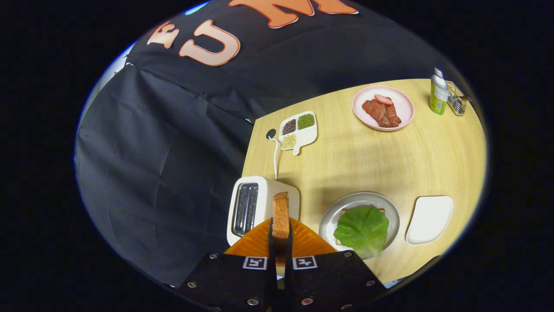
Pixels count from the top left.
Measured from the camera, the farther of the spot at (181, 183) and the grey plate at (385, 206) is the spot at (181, 183).
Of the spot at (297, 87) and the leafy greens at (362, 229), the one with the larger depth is the spot at (297, 87).
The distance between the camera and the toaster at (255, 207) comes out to 27.9 cm.
